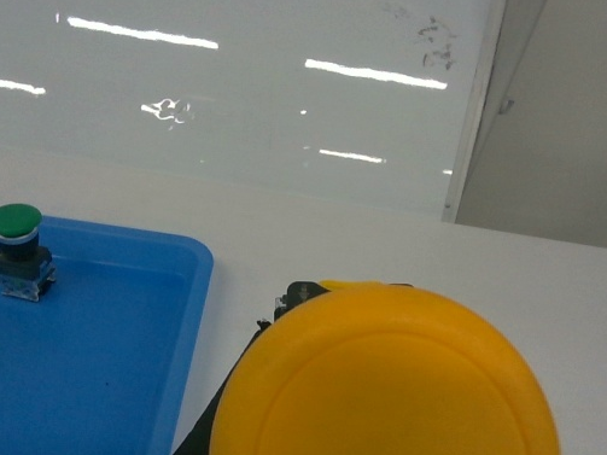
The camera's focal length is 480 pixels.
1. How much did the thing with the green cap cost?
I can't tell from the photo.
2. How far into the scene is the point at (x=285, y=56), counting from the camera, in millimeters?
Estimated at 589 mm.
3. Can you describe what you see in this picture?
I see a large round yellow-orange cap close to the camera, with a blue tray holding a small green-capped button on a white surface, and a glossy pale panel behind them.
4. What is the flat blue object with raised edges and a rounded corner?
A blue tray.
